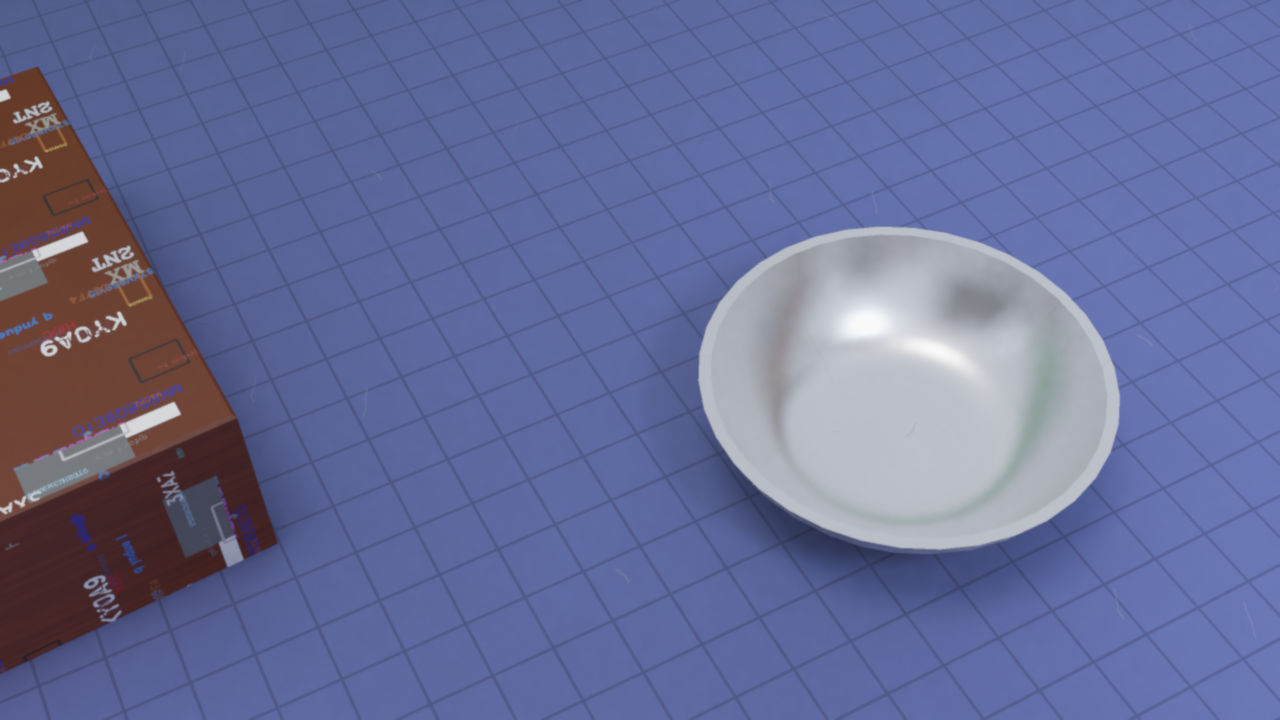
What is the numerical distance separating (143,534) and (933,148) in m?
0.27

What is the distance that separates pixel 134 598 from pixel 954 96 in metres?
0.29

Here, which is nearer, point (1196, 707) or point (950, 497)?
point (1196, 707)

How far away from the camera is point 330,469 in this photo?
0.41m

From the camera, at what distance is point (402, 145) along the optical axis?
1.624ft

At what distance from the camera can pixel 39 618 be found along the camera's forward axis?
0.37 metres

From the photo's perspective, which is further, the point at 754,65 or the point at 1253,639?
the point at 754,65

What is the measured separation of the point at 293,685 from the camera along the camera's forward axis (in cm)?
37.2

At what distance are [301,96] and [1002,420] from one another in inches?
9.76

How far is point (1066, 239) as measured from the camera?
467 millimetres

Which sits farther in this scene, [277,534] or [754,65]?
[754,65]

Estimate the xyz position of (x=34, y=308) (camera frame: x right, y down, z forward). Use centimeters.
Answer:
(-14.6, -1.2, 37.9)

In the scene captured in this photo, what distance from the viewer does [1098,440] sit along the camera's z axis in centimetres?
38.3

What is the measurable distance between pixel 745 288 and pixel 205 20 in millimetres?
234

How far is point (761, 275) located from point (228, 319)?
15.3cm

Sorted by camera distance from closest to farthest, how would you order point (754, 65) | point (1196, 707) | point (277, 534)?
point (1196, 707) < point (277, 534) < point (754, 65)

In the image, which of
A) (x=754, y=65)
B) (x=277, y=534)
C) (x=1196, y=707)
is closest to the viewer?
(x=1196, y=707)

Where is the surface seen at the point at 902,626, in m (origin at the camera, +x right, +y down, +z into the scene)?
(0.064, 0.065, 0.382)

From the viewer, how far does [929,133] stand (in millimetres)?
497

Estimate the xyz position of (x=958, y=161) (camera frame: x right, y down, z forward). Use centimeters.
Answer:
(9.9, -6.2, 48.9)

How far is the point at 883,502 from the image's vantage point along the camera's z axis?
401 millimetres

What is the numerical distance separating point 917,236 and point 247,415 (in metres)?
0.19

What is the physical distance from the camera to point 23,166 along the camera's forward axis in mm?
412
